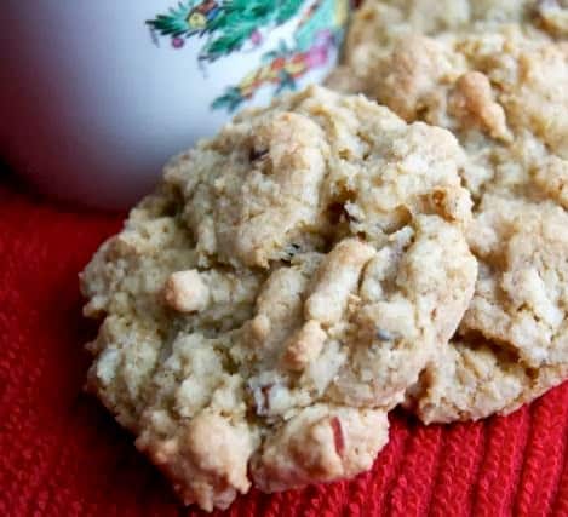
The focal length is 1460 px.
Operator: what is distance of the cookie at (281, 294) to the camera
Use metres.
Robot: Approx. 0.235 m.
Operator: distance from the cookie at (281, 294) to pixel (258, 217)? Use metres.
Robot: Approx. 0.016 m.
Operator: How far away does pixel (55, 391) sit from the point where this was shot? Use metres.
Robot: Approx. 0.258 m.
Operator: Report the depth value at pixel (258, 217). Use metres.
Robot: Approx. 0.243 m.
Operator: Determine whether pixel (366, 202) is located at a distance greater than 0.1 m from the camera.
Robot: Yes.
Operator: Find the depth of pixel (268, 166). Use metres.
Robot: Approx. 0.248 m.
